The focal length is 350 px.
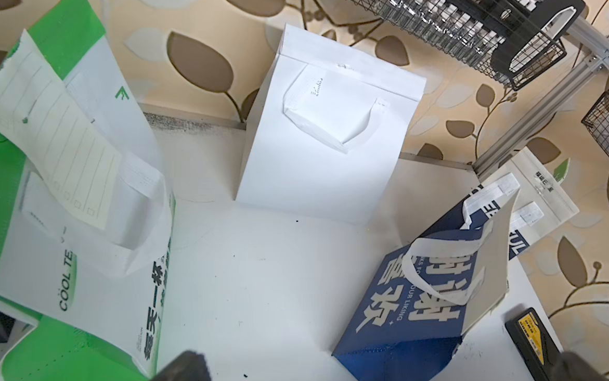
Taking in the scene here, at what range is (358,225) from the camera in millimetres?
625

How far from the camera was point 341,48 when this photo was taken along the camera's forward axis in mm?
470

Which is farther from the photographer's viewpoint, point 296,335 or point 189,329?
point 296,335

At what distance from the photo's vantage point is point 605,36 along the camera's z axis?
2.004 ft

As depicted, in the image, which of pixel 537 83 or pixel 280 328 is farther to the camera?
pixel 537 83

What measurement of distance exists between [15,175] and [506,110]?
0.874m

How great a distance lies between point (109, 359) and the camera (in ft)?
1.183

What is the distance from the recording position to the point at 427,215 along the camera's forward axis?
0.714 meters

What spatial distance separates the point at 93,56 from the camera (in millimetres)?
303

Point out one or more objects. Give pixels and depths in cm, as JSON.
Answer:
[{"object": "receipt", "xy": [55, 131], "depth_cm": 27.0}]

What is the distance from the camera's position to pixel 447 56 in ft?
2.045

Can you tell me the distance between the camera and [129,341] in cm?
34.8

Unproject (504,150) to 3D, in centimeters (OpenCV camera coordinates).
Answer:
(55.3, -10.4, 86.9)

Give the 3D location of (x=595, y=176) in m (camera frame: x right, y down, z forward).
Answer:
(0.661, -0.028, 0.673)

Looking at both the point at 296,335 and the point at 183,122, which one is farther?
the point at 183,122

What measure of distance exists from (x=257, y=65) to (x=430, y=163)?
50.3 centimetres

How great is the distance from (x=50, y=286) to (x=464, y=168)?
0.896 meters

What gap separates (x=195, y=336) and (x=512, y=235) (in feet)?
1.518
